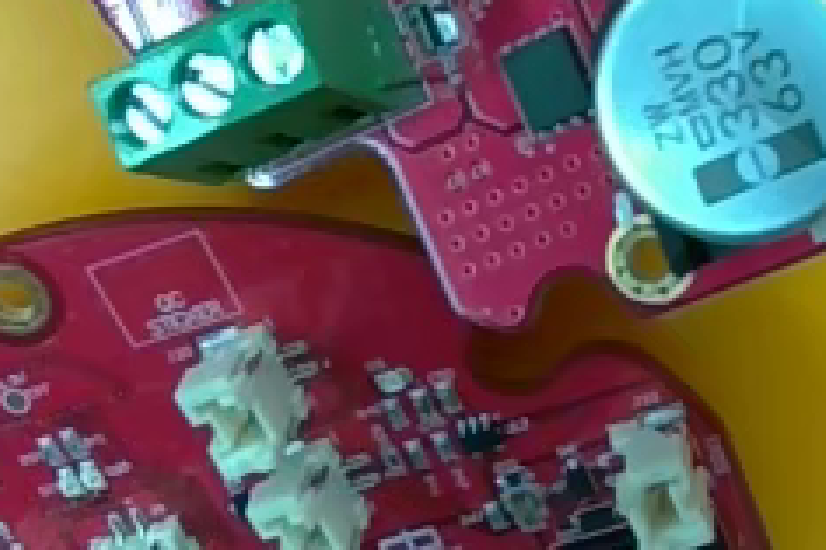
(1) What distance is the green block seen at [327, 50] from the camera at (centimeters)? Digits only.
Solution: 8.3
